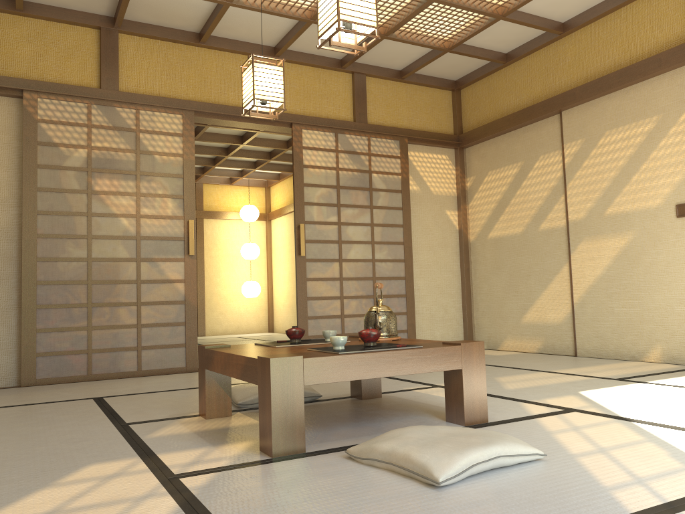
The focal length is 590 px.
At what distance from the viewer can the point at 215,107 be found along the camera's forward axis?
17.5 feet

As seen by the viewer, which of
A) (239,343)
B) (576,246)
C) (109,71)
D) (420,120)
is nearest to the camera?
(109,71)

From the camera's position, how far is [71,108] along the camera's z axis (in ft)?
15.5

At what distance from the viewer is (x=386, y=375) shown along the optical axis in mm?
2347

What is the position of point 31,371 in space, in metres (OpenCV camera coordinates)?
(-2.33, 0.86, 4.44)

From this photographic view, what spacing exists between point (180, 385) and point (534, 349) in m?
3.41

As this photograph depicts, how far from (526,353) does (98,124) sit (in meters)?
4.29

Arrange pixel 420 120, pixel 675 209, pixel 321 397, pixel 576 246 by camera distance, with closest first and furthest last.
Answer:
pixel 321 397 → pixel 675 209 → pixel 576 246 → pixel 420 120

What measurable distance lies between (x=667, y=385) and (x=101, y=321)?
4.00 m

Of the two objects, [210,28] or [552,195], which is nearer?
[210,28]

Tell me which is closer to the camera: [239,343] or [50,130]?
[50,130]

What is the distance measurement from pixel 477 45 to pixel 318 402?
408 centimetres

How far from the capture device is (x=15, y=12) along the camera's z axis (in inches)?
183

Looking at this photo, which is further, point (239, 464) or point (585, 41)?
point (585, 41)

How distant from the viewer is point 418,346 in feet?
8.16

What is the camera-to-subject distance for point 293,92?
5.79m

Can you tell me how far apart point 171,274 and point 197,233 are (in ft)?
20.7

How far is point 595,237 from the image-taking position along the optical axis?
16.8ft

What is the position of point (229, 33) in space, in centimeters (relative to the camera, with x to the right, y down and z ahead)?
(-102, -201, 535)

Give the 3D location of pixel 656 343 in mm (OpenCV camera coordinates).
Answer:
(2451, 676, 4629)

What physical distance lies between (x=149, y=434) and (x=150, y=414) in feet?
1.63

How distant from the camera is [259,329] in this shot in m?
11.6

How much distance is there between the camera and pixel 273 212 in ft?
37.8
